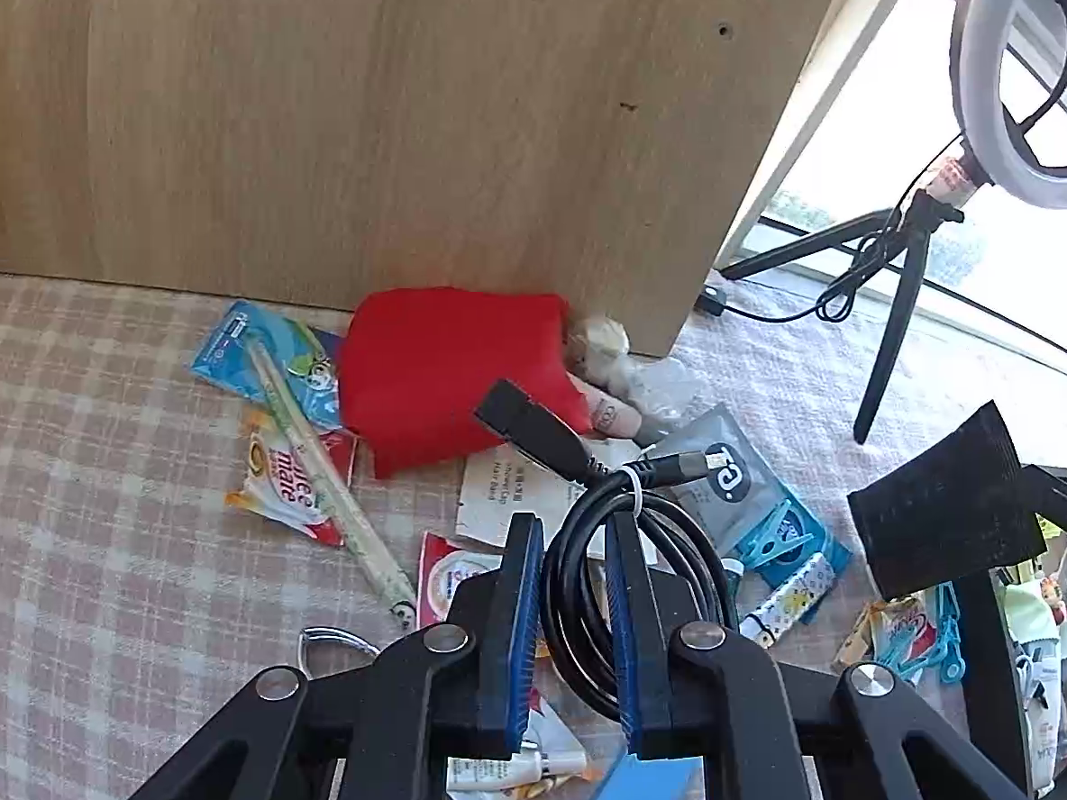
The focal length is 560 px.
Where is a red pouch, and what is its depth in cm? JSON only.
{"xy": [449, 377], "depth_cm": 25.8}
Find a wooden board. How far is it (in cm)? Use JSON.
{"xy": [368, 44], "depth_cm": 20.8}
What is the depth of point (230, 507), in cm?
22.2
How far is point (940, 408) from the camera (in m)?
0.465
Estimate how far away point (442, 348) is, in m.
0.268
